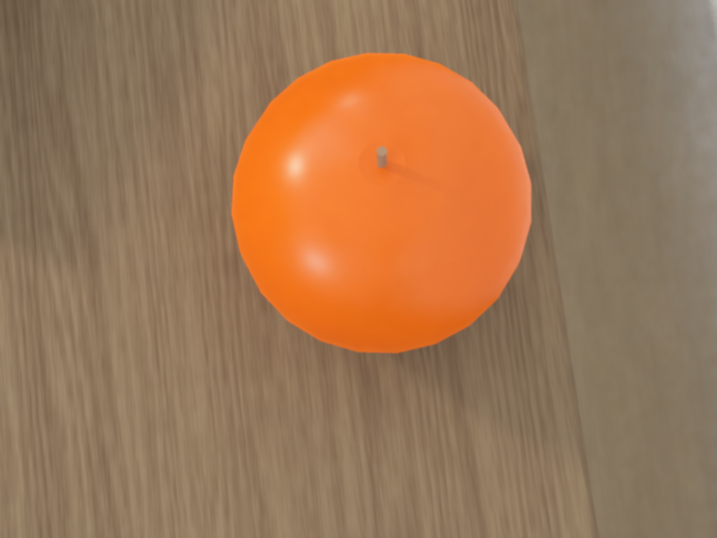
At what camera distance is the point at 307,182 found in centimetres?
34.1

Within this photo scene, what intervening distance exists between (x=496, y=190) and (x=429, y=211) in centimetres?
2.1

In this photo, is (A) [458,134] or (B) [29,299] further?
(B) [29,299]

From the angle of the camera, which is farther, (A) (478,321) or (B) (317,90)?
(A) (478,321)

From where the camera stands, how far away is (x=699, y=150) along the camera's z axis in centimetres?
52.1

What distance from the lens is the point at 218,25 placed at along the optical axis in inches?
16.88

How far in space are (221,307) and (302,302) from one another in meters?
0.063

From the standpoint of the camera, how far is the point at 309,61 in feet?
1.396

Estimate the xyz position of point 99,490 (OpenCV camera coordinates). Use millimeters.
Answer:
(-77, 65, 397)

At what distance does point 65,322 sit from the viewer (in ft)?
1.340

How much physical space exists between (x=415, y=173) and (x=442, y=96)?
0.97 inches

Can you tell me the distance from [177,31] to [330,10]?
1.95 inches

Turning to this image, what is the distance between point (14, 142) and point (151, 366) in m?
0.084

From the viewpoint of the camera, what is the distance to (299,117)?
34.8 centimetres

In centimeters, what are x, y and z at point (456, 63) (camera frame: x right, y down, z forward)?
(3.1, -6.5, 42.5)

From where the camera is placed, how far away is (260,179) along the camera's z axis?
13.80 inches

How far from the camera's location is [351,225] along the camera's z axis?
0.337 m

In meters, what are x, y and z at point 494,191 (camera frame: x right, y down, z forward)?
(0.035, -0.020, 0.346)

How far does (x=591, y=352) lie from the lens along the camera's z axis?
808 millimetres

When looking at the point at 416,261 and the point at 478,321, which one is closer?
the point at 416,261

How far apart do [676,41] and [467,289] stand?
231 mm
